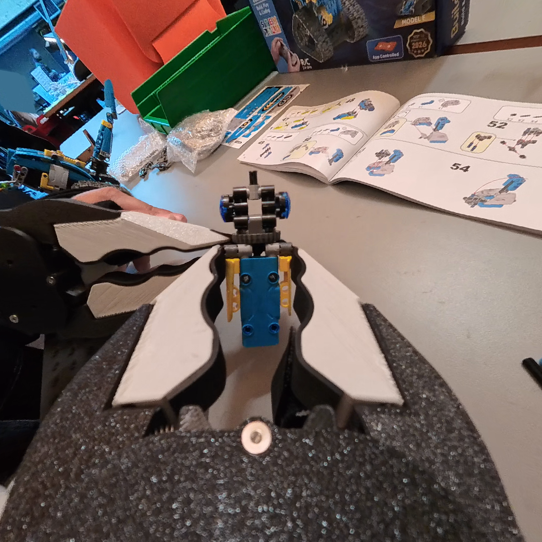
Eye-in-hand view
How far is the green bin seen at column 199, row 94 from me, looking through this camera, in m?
0.490 metres or so.

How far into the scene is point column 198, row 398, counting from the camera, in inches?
2.7 inches.

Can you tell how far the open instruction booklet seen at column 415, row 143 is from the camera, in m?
Roughly 0.242 metres.

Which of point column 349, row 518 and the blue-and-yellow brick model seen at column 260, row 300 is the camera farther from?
The blue-and-yellow brick model seen at column 260, row 300 is deeper.

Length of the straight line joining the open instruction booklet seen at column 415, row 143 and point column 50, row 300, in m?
It's about 0.317 metres.

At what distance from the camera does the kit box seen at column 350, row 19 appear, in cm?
35.8 centimetres, roughly.

